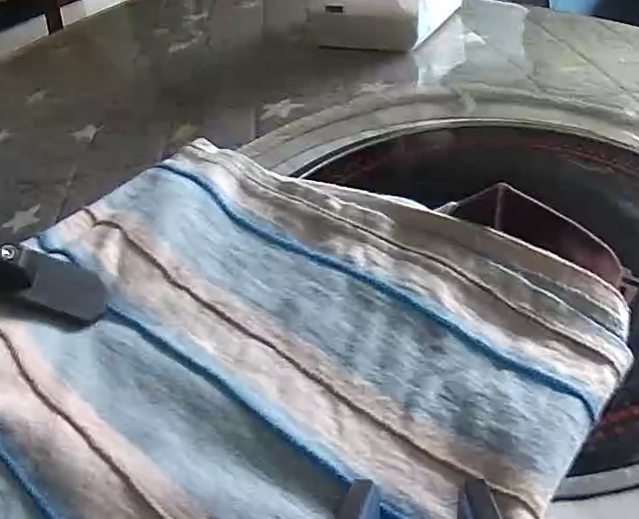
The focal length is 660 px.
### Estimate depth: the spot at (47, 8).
245.0 centimetres

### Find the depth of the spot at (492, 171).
31.9 centimetres

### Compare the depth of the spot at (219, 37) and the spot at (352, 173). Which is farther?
The spot at (219, 37)

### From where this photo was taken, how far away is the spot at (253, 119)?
38.8 centimetres

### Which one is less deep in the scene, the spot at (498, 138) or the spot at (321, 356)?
The spot at (321, 356)

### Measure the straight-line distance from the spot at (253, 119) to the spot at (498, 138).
14.3 centimetres

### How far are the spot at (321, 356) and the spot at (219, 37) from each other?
41.9 centimetres

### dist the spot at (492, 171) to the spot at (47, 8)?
265.8 centimetres

